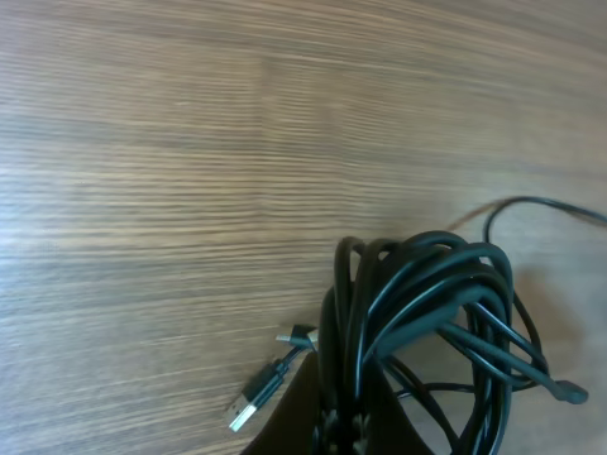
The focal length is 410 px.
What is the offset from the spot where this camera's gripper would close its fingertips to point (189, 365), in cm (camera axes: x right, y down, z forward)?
(-5.8, 2.7, 9.1)

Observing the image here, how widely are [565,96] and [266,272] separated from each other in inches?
9.76

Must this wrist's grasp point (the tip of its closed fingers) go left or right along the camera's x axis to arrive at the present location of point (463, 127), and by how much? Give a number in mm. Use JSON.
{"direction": "right", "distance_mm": 90}

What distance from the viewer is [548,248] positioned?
0.257 metres

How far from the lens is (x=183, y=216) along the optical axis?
19.1cm

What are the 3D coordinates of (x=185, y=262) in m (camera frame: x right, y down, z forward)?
(-0.052, 0.016, 0.189)

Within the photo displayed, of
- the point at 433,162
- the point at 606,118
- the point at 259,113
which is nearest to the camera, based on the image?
the point at 259,113

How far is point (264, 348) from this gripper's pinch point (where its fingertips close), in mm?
107

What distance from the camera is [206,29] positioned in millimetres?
202

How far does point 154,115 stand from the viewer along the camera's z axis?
0.191 meters

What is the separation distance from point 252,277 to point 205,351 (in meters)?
0.039

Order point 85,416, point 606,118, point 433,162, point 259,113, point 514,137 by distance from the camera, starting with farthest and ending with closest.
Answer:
point 606,118 > point 514,137 > point 433,162 > point 259,113 > point 85,416

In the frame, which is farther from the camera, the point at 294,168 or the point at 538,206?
the point at 538,206

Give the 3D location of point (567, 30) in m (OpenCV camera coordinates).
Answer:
(0.194, -0.145, 0.283)

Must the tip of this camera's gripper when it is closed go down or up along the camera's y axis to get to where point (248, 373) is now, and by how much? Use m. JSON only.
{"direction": "down", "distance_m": 0.034}

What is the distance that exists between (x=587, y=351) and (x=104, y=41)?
0.335m

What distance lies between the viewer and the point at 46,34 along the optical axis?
182 millimetres

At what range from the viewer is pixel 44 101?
17.9cm

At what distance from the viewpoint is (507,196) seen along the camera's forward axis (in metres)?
0.250

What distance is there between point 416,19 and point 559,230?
0.548ft

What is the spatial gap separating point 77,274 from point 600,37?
38.0cm

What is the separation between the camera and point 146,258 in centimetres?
18.5

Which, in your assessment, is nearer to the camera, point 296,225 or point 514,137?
point 296,225

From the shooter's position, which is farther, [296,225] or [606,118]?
[606,118]

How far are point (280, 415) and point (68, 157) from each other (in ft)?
0.523

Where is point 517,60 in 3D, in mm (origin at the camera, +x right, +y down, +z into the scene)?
(145, -114, 264)

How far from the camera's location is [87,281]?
0.177 metres
